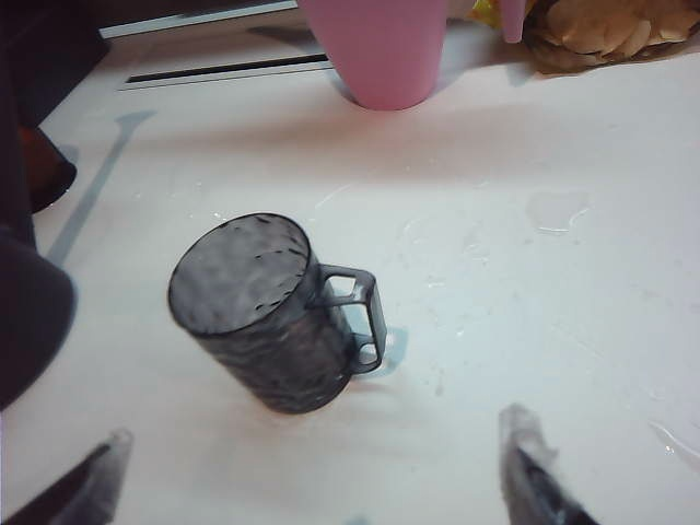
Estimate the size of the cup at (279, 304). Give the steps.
Actual size ≈ 12.1 cm
Edges: (204, 234), (355, 374)
Apparent size = √((355 − 204)² + (374 − 234)²) = 206 px
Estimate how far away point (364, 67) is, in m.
0.433
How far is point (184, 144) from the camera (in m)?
0.531
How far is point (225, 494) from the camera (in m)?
0.280
